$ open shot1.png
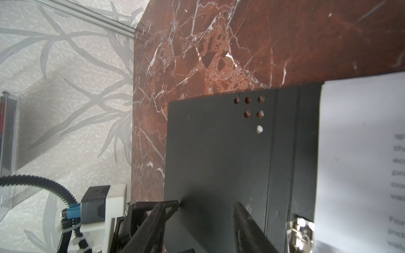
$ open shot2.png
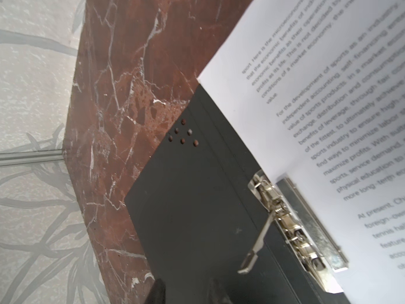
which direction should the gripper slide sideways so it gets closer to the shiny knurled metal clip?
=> right
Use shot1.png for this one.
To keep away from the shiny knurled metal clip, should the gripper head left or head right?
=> left
